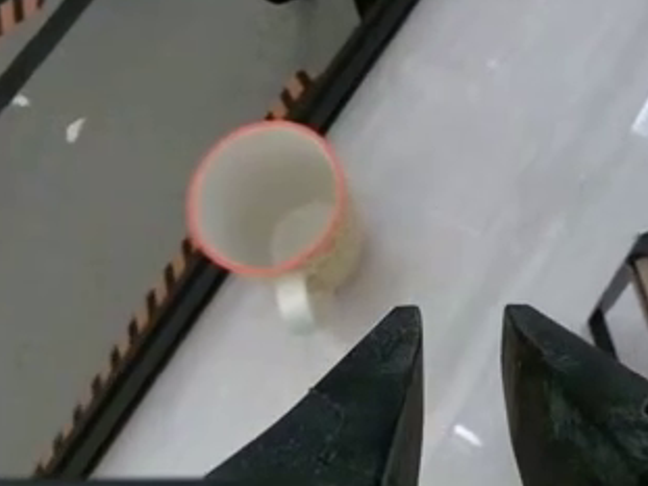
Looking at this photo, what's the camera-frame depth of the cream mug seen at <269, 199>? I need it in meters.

0.405 m

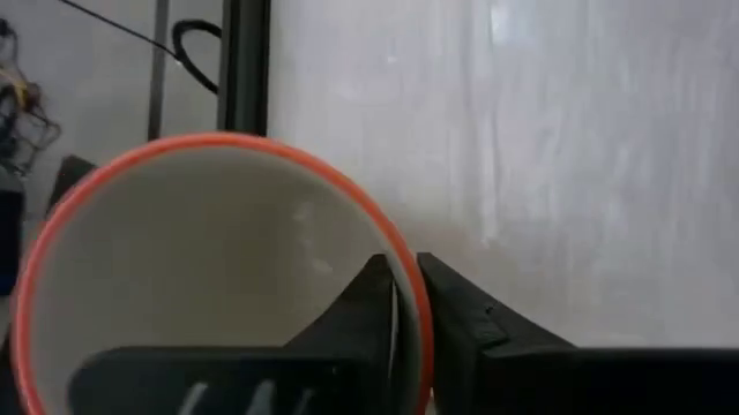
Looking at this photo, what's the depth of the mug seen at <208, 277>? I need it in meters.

0.127 m

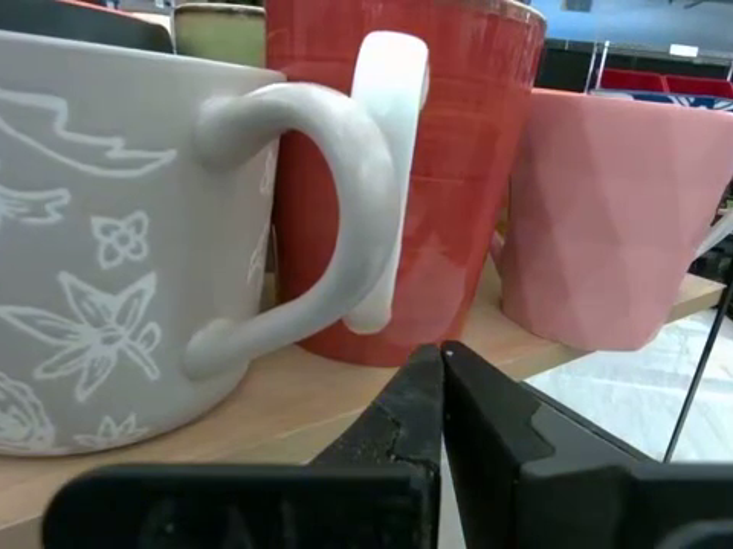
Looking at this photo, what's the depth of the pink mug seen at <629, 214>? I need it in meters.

0.179 m

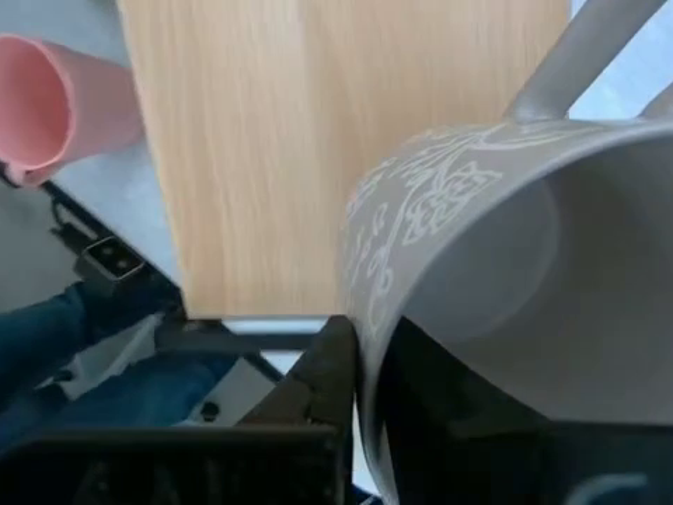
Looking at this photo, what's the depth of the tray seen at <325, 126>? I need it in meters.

0.212 m

